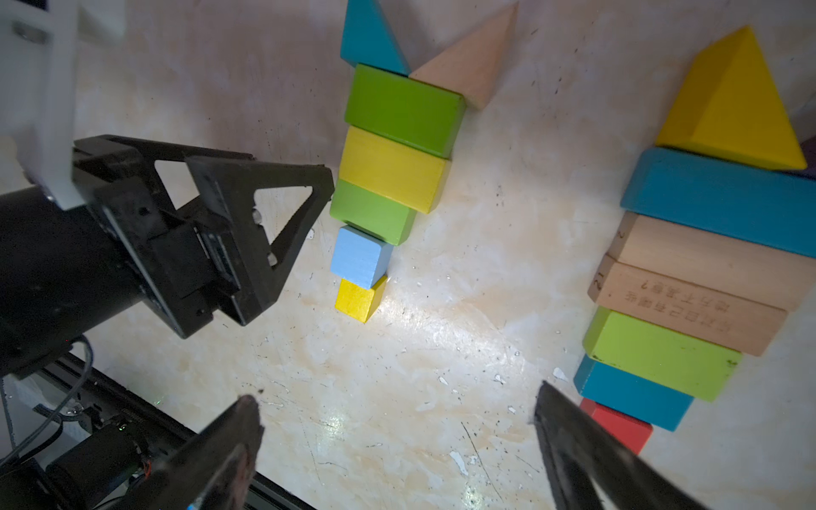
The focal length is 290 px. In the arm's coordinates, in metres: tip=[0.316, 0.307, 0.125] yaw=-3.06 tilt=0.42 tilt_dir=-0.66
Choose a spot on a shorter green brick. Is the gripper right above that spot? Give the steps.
Shorter green brick: at (383, 218)
Where the gripper would land: (449, 293)
Error right in the image ≈ -0.038 m
Error up in the image ≈ 0.050 m
Image right, in the arm's axes = (cos(yaw), sin(yaw)) = (cos(-3.06), sin(-3.06)) = (-0.997, -0.082)
Image up, in the arm's axes = (-sin(yaw), cos(yaw)) = (0.082, -0.997)
Move = error right × image right + error up × image up = -0.038 × (-0.997, -0.082) + 0.050 × (0.082, -0.997) = (0.042, -0.047) m
New position = tip + move = (0.316, 0.307) + (0.042, -0.047) = (0.358, 0.260) m
Distance to move = √(0.042² + (-0.047)²) = 0.063 m
Lined up (within 0.02 m)? 0.063 ≥ 0.02, so no
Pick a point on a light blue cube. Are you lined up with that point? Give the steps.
Light blue cube: at (361, 257)
Where the gripper would land: (449, 293)
Error right in the image ≈ -0.052 m
Error up in the image ≈ 0.026 m
Image right, in the arm's axes = (cos(yaw), sin(yaw)) = (cos(-3.06), sin(-3.06)) = (-0.997, -0.082)
Image up, in the arm's axes = (-sin(yaw), cos(yaw)) = (0.082, -0.997)
Move = error right × image right + error up × image up = -0.052 × (-0.997, -0.082) + 0.026 × (0.082, -0.997) = (0.054, -0.022) m
New position = tip + move = (0.316, 0.307) + (0.054, -0.022) = (0.370, 0.285) m
Distance to move = √(0.054² + (-0.022)²) = 0.058 m
Lined up (within 0.02 m)? 0.058 ≥ 0.02, so no
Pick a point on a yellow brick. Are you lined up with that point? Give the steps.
Yellow brick: at (386, 167)
Where the gripper would land: (449, 293)
Error right in the image ≈ -0.035 m
Error up in the image ≈ 0.078 m
Image right, in the arm's axes = (cos(yaw), sin(yaw)) = (cos(-3.06), sin(-3.06)) = (-0.997, -0.082)
Image up, in the arm's axes = (-sin(yaw), cos(yaw)) = (0.082, -0.997)
Move = error right × image right + error up × image up = -0.035 × (-0.997, -0.082) + 0.078 × (0.082, -0.997) = (0.041, -0.075) m
New position = tip + move = (0.316, 0.307) + (0.041, -0.075) = (0.357, 0.232) m
Distance to move = √(0.041² + (-0.075)²) = 0.085 m
Lined up (within 0.02 m)? 0.085 ≥ 0.02, so no
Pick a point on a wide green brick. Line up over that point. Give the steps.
Wide green brick: at (412, 112)
Where the gripper would land: (449, 293)
Error right in the image ≈ -0.020 m
Error up in the image ≈ 0.105 m
Image right, in the arm's axes = (cos(yaw), sin(yaw)) = (cos(-3.06), sin(-3.06)) = (-0.997, -0.082)
Image up, in the arm's axes = (-sin(yaw), cos(yaw)) = (0.082, -0.997)
Move = error right × image right + error up × image up = -0.020 × (-0.997, -0.082) + 0.105 × (0.082, -0.997) = (0.029, -0.103) m
New position = tip + move = (0.316, 0.307) + (0.029, -0.103) = (0.345, 0.204) m
Distance to move = √(0.029² + (-0.103)²) = 0.107 m
Already lined up (within 0.02 m)? 0.107 ≥ 0.02, so no
